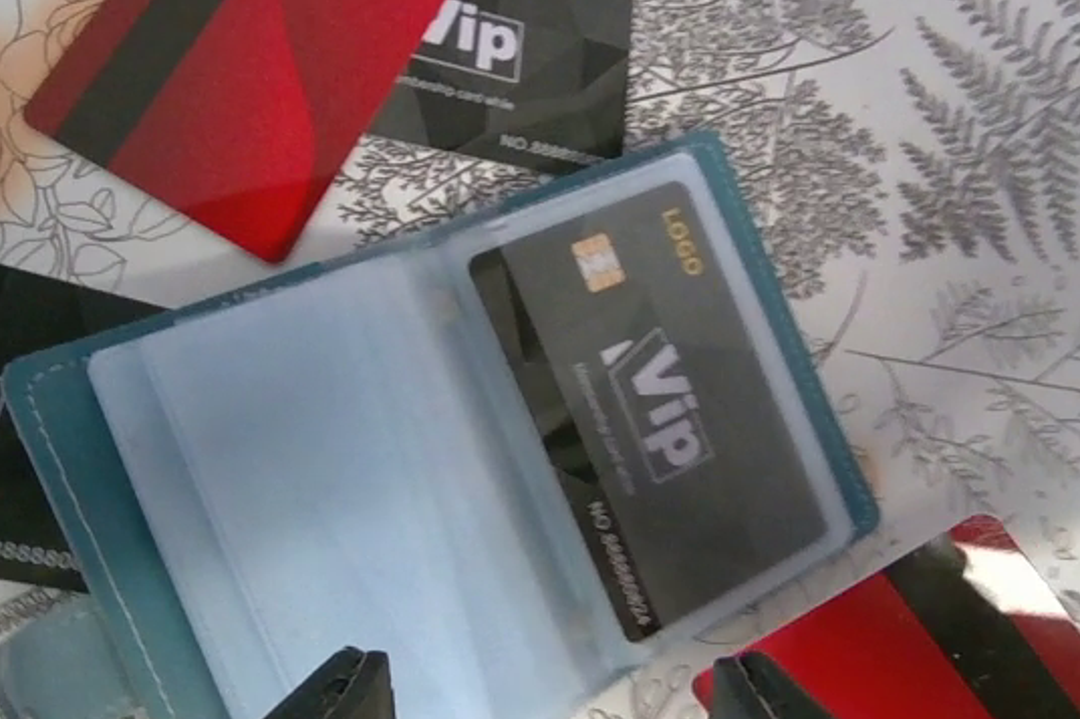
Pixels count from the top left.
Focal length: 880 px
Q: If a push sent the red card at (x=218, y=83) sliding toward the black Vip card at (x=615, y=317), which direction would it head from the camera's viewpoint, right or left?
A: right
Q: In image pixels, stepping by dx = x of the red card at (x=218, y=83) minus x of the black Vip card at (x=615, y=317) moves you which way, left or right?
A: left
